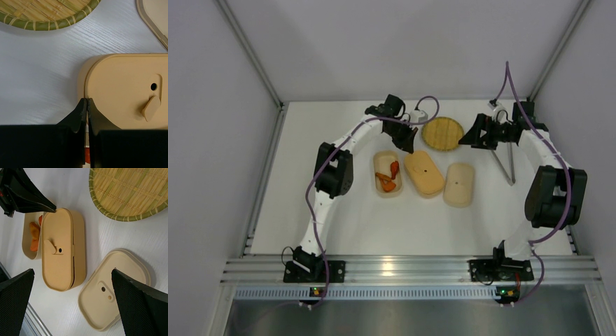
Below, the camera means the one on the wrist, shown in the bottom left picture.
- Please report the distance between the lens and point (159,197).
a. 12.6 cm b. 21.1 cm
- b. 21.1 cm
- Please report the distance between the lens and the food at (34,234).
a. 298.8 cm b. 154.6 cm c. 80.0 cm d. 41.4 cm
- d. 41.4 cm
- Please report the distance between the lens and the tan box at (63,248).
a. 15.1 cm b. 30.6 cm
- b. 30.6 cm
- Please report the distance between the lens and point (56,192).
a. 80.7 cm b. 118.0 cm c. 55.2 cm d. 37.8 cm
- d. 37.8 cm
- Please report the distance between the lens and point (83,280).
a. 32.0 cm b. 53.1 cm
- a. 32.0 cm
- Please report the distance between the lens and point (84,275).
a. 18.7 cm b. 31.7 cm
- b. 31.7 cm
